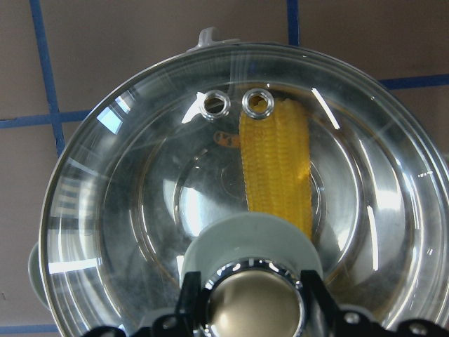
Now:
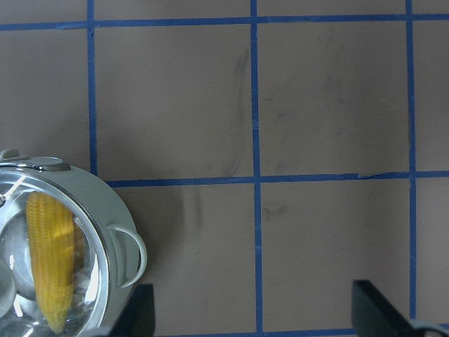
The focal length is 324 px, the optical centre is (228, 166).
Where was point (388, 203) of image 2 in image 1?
out of view
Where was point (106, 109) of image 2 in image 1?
out of view
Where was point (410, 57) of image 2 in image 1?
out of view
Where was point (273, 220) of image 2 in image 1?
out of view
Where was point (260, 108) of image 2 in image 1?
out of view
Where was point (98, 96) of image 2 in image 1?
out of view
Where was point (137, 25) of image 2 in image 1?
out of view
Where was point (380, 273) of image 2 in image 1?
out of view
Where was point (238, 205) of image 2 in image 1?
out of view
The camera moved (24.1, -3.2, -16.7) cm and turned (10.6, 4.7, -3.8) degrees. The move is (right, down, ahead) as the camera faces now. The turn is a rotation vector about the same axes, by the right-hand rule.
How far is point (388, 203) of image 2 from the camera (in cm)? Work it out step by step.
In image 1: out of view, so can't triangulate
Depth ≈ 49.1 cm
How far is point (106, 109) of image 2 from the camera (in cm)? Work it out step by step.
In image 1: out of view, so can't triangulate
Depth ≈ 48.1 cm
